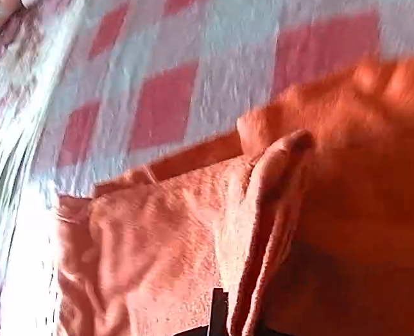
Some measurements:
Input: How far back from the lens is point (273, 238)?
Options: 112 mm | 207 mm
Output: 112 mm
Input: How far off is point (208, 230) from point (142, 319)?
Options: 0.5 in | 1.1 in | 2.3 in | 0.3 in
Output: 2.3 in
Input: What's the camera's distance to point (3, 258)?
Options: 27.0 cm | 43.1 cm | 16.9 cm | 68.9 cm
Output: 68.9 cm
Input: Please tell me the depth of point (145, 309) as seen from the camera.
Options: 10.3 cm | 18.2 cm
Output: 18.2 cm
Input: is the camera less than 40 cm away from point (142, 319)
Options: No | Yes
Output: Yes
